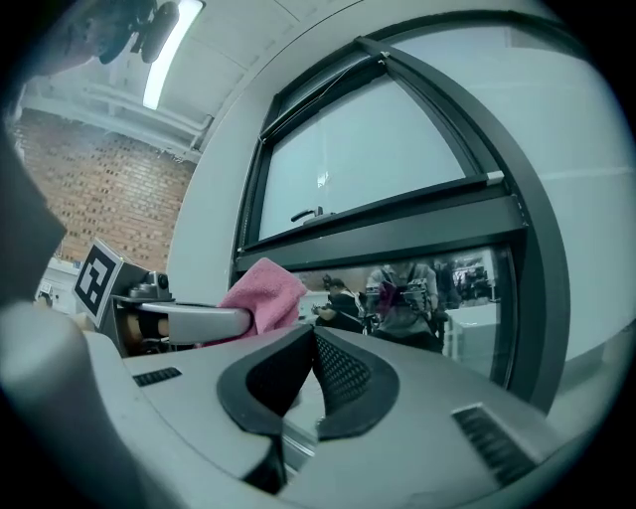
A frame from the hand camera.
Which is farther out, the spot at (212, 263) or the spot at (276, 253)? The spot at (212, 263).
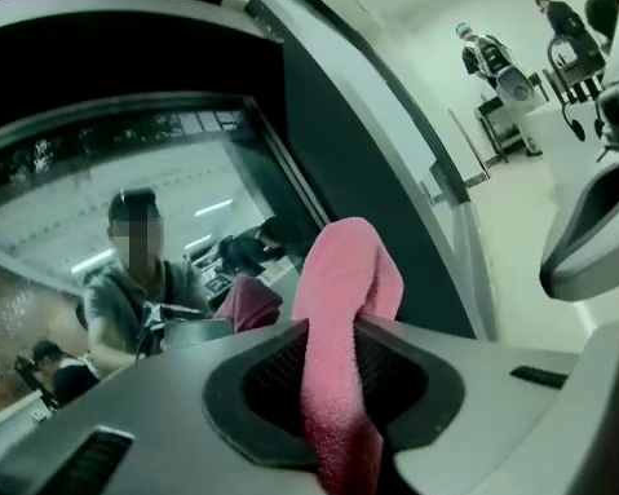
Which is farther out, the spot at (461, 155) or the spot at (168, 98)? The spot at (461, 155).
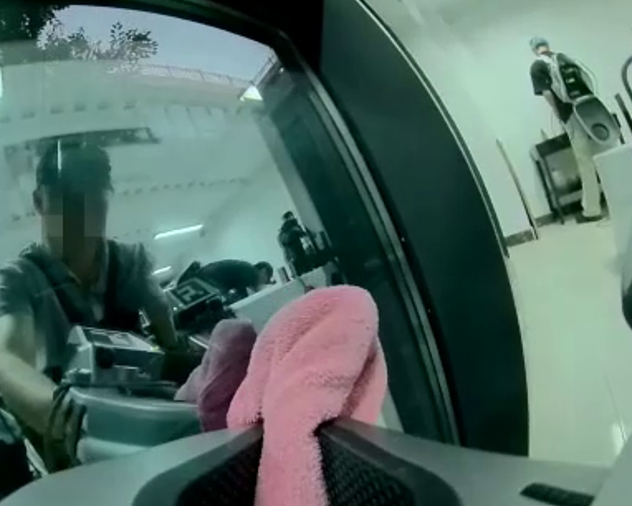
Which is farther out, the spot at (283, 374) or the spot at (222, 498)? The spot at (283, 374).
